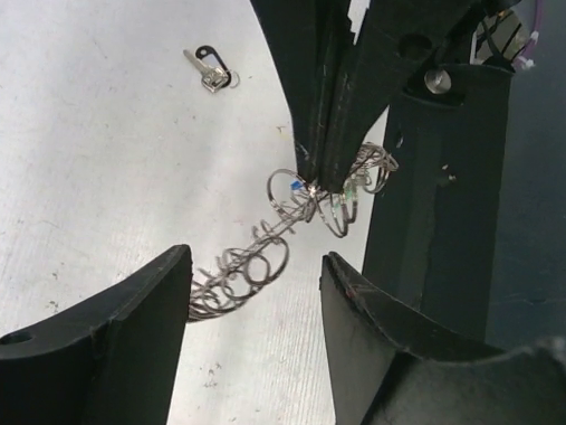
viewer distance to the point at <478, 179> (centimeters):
46.0
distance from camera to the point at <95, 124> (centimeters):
40.6
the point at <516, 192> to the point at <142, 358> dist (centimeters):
46.6
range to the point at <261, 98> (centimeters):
43.9
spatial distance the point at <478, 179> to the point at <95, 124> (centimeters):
38.7
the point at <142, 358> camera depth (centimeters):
9.4
